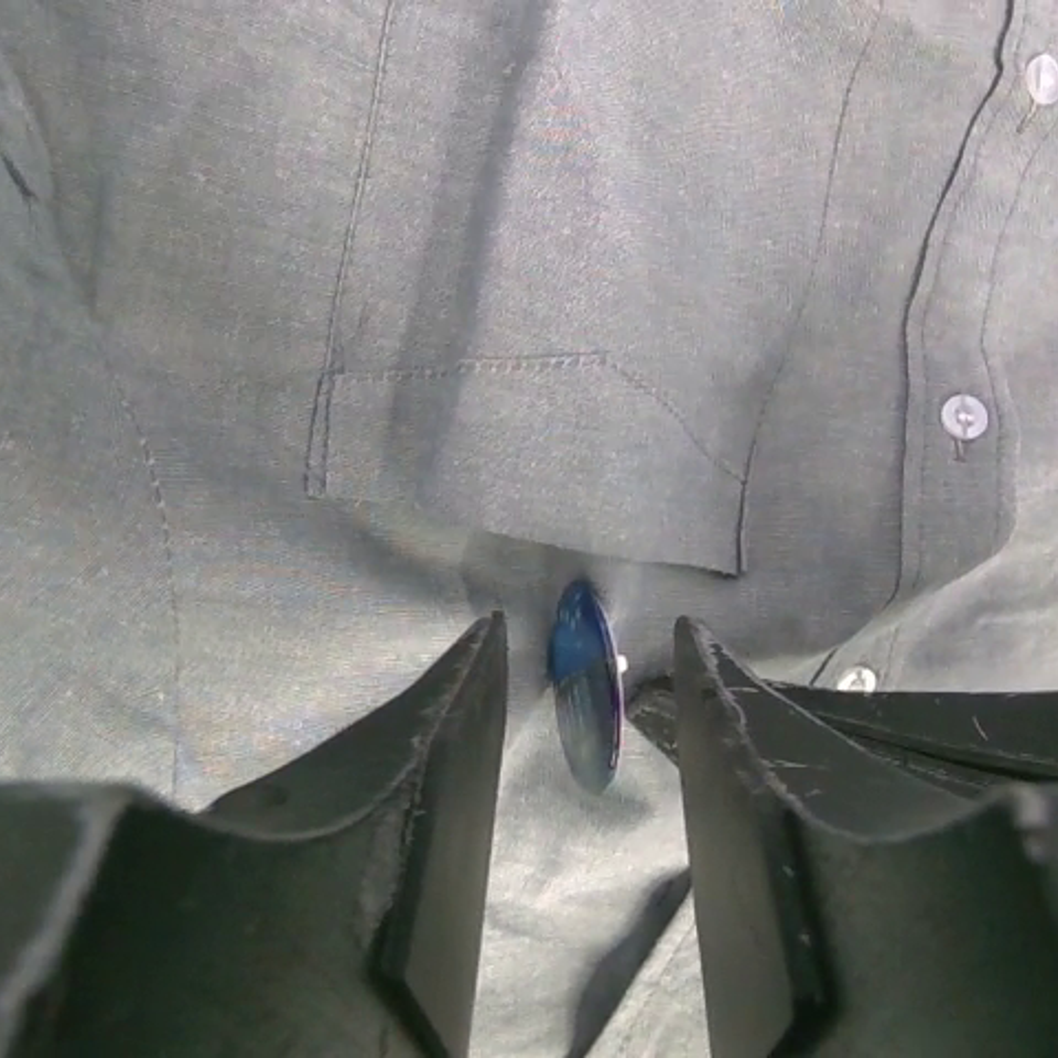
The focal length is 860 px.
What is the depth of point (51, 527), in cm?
13.0
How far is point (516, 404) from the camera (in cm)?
15.5
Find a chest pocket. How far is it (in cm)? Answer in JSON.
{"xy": [549, 452], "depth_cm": 16.1}
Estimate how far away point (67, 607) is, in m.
0.136
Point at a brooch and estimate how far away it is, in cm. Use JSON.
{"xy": [587, 682], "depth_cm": 17.1}
